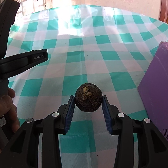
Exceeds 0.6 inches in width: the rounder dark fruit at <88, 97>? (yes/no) Yes
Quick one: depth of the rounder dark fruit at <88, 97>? Roughly 10.7 centimeters
